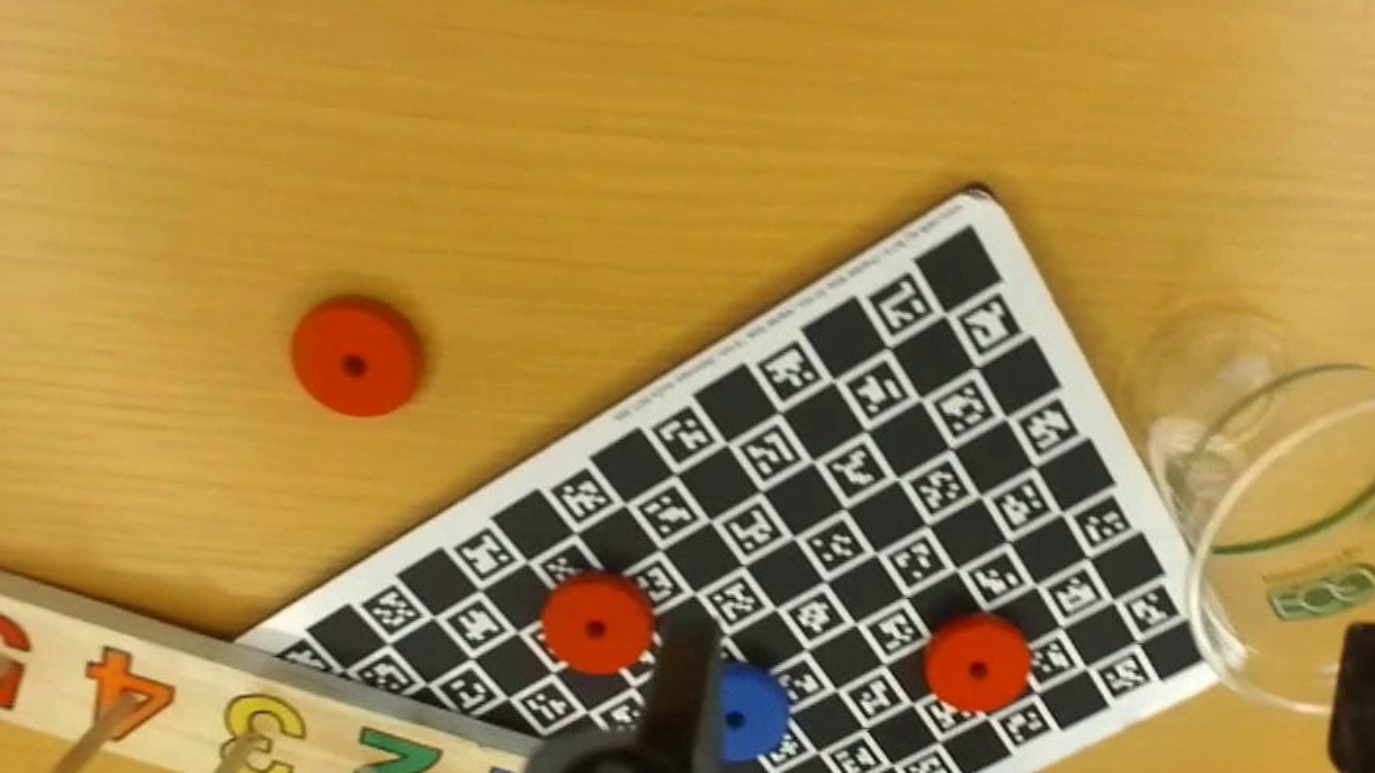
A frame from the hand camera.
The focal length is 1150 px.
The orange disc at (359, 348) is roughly four centimetres across.
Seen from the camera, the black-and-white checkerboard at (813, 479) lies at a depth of thirty-seven centimetres.
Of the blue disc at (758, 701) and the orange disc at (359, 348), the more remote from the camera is the blue disc.
